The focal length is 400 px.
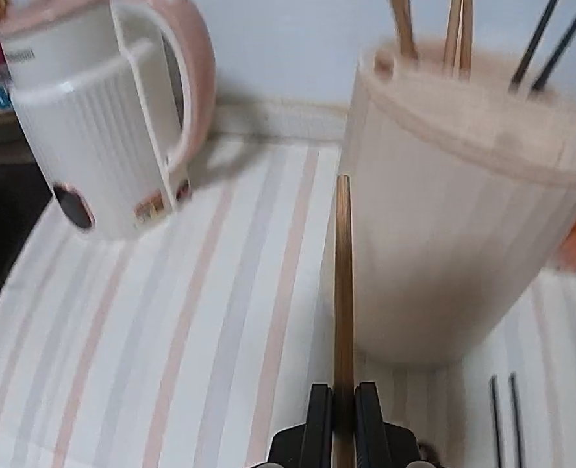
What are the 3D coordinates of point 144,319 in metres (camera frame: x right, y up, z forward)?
(-0.123, -0.068, 0.316)

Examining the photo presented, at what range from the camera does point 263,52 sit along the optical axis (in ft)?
1.27

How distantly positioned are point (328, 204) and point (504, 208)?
0.25 m

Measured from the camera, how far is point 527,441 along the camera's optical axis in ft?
0.78

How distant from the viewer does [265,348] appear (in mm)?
300

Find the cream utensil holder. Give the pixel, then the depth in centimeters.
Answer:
(460, 233), 16.9 centimeters

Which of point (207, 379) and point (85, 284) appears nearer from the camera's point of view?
point (207, 379)

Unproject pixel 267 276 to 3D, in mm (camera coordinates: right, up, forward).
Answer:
(-17, -36, 342)

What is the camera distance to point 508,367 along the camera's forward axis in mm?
280

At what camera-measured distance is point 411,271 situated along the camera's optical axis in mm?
203

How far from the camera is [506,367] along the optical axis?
0.916 feet

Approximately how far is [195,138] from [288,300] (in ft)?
0.51

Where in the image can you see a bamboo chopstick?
[343,298]

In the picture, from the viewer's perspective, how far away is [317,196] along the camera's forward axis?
1.320ft

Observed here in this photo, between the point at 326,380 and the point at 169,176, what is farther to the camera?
the point at 169,176

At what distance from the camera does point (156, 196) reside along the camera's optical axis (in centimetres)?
36.0

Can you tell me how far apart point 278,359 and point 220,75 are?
0.31 metres

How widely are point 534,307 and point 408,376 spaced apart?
148 millimetres

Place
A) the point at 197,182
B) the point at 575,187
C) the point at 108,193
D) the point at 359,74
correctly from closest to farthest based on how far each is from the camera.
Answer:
the point at 575,187
the point at 359,74
the point at 108,193
the point at 197,182
